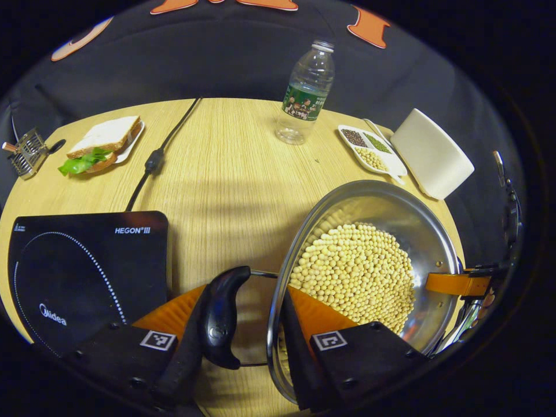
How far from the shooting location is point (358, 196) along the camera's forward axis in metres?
0.193

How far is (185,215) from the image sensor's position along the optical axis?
17.8 centimetres

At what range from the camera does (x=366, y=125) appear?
18.56 inches

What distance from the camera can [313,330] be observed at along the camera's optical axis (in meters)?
0.078

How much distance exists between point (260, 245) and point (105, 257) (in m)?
0.148

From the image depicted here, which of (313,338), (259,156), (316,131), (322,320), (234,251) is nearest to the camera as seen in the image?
(313,338)

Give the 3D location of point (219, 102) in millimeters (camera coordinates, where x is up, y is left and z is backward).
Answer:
(287, 124, -349)

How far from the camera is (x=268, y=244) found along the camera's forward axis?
186 millimetres

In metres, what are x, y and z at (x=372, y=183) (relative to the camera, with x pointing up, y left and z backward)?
(0.032, -0.109, -0.189)

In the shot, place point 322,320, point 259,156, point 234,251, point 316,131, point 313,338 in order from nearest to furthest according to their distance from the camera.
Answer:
point 313,338
point 322,320
point 234,251
point 259,156
point 316,131

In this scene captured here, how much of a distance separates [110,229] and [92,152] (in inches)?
6.26

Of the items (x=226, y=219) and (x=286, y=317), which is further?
(x=226, y=219)

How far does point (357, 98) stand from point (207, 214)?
1.817 ft

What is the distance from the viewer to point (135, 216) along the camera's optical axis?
0.116 meters

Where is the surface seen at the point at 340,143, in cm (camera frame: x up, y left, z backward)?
(15.1, -13.5, -34.6)

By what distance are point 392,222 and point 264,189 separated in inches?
7.46

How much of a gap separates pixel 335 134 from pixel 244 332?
1.393ft

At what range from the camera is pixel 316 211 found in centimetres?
14.8

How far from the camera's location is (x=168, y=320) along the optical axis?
0.073 meters

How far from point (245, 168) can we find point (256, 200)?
0.194ft

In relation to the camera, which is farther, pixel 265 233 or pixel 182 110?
pixel 182 110

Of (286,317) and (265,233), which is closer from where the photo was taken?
(286,317)

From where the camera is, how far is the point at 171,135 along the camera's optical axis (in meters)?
0.234
